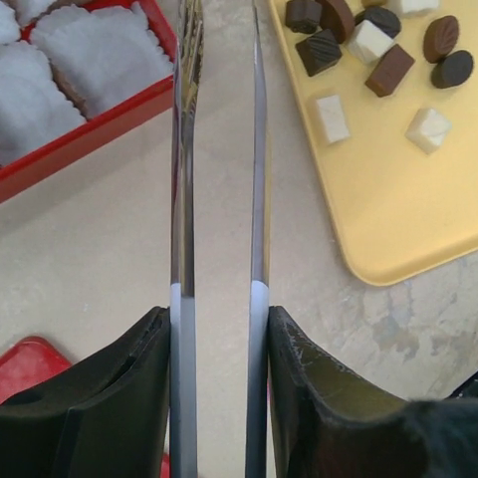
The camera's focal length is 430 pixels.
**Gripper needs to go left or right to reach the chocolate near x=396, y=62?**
right

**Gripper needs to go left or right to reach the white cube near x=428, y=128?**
right

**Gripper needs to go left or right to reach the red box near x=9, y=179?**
left

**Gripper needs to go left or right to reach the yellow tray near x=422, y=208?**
right

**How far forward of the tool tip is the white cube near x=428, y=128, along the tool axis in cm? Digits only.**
21

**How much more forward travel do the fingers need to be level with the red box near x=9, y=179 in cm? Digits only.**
10

